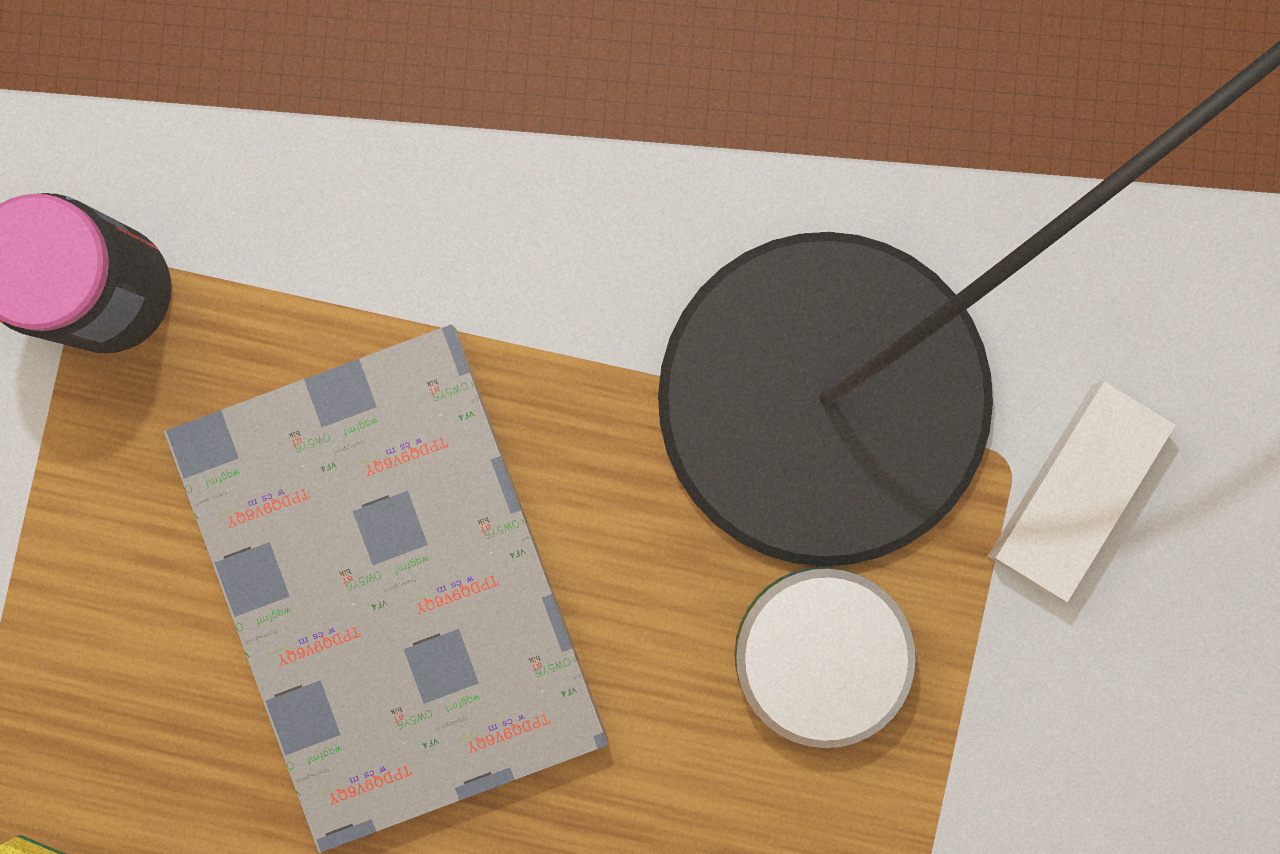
How far is the jar near (78,275) away from the surface at (507,756)? Report lengths in inches. Format: JSON
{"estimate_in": 12.1}

depth of the can near (824,657)
Report lengths in inches. Format: JSON
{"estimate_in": 45.3}

I want to know how far the block near (1081,490) is from the camera. Report lengths in inches. Format: JSON
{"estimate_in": 45.6}

I need the actual distance from the can near (824,657) to the block near (1081,490), not the on-screen one. Report lengths in inches. Format: JSON
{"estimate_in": 5.8}

Say the depth of the surface at (1198,354). Report lengths in inches. Format: JSON
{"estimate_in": 46.8}

